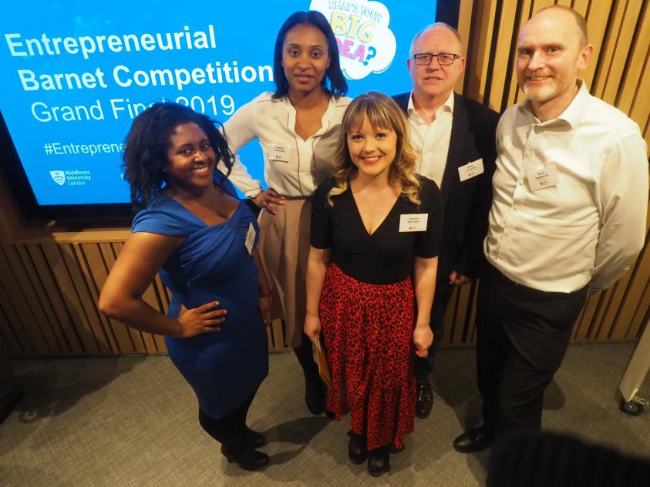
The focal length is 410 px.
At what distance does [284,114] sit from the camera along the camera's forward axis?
1840mm

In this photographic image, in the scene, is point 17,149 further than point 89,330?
No

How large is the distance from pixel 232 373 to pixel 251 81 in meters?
1.49

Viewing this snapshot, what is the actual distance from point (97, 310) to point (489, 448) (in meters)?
2.58

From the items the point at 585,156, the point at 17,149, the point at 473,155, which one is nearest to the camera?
the point at 585,156

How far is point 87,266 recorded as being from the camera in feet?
8.47

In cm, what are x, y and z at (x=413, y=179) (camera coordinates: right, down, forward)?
(33, -24, 151)

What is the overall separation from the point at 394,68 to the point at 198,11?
1.03 metres

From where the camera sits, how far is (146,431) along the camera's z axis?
2402mm

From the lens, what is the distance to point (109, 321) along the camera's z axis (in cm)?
280

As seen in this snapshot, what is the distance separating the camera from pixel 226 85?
2.18 metres

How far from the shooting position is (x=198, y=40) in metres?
2.06

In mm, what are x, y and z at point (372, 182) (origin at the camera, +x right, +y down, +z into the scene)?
(181, -236, 1568)

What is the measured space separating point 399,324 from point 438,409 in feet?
3.56

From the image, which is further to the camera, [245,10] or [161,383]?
[161,383]

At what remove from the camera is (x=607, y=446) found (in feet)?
1.43

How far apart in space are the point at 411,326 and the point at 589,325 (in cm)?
185

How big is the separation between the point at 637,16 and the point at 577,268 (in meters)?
1.25

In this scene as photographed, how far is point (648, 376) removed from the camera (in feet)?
8.57

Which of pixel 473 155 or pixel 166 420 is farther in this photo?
pixel 166 420

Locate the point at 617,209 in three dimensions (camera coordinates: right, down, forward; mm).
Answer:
(1040, -122, 1450)

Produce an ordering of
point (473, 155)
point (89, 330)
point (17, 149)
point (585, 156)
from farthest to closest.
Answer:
point (89, 330)
point (17, 149)
point (473, 155)
point (585, 156)

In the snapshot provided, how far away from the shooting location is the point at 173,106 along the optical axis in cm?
137
